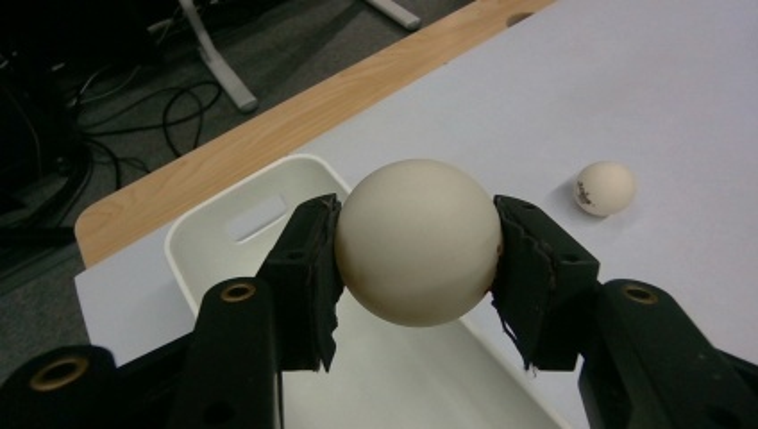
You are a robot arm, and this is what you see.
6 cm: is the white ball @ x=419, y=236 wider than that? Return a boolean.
false
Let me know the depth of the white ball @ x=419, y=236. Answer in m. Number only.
0.085
